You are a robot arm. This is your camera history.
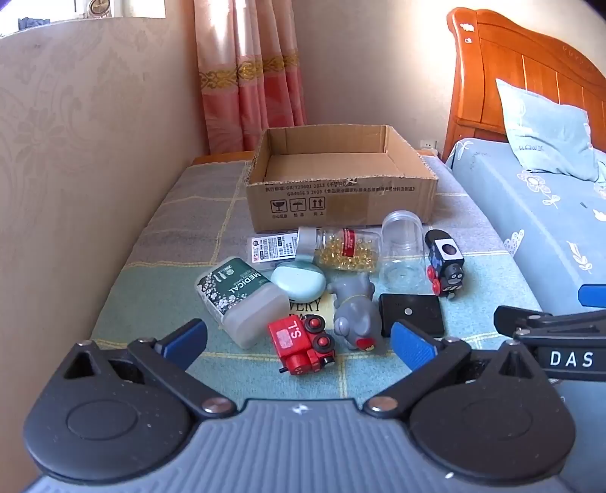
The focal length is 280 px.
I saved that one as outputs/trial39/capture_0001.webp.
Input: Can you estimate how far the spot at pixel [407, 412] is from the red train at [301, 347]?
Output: Around 0.178m, point to point.
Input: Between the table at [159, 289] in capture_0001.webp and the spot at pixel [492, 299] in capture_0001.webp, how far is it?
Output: About 0.410m apart.
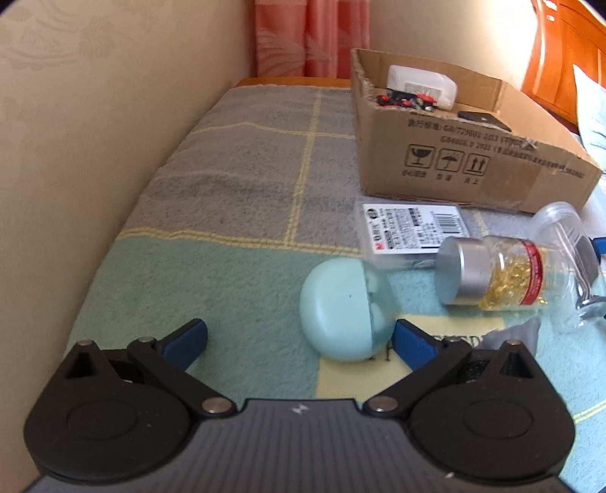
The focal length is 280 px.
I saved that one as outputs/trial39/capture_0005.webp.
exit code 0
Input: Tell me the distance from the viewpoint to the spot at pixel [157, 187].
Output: Close to 0.223m.
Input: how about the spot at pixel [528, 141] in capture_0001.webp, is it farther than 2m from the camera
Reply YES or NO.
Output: NO
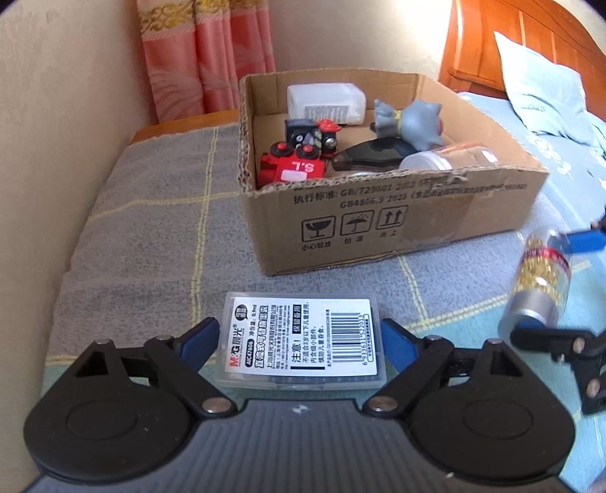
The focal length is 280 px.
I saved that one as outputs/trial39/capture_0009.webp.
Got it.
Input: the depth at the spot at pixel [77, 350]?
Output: The camera is 0.154m from the spot at pixel [77, 350].
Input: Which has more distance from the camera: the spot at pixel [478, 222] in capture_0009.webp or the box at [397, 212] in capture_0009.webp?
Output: It would be the spot at pixel [478, 222] in capture_0009.webp.
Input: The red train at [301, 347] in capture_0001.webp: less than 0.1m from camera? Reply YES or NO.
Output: NO
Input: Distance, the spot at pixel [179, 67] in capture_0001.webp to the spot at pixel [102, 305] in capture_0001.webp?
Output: Estimated: 0.518m.
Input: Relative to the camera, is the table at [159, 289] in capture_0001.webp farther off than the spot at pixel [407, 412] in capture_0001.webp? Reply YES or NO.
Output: YES
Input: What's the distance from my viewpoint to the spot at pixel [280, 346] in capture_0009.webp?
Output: About 0.136m.
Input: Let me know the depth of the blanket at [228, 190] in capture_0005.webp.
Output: The depth is 0.220m.
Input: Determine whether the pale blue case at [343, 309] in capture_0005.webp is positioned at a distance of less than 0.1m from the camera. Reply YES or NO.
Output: NO
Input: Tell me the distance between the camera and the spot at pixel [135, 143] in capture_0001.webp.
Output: Looks like 0.385m.
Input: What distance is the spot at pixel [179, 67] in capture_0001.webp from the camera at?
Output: 0.486m.
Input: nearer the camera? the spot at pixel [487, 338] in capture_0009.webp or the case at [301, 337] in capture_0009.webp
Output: The case at [301, 337] in capture_0009.webp, it seems.
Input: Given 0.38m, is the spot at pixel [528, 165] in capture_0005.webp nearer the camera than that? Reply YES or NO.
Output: YES
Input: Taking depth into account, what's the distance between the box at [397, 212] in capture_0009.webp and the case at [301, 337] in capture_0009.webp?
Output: About 0.096m apart.
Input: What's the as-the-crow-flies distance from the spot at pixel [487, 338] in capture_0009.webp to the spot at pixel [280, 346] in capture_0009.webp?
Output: It's about 0.148m.
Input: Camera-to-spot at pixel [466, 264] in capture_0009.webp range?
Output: Close to 0.203m.
